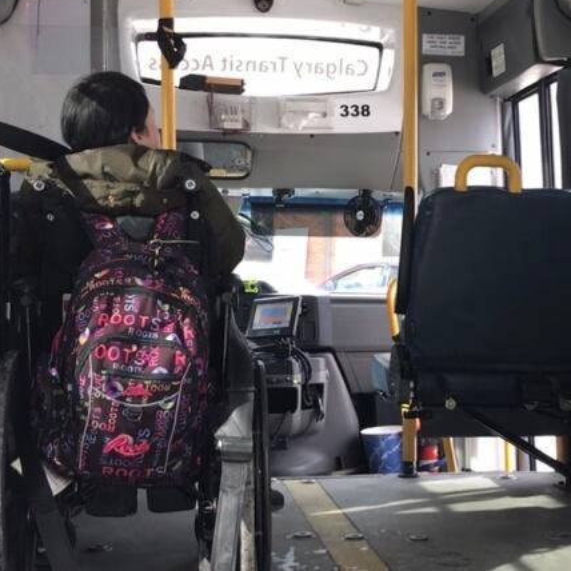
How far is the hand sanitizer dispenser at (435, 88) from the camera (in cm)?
569.9
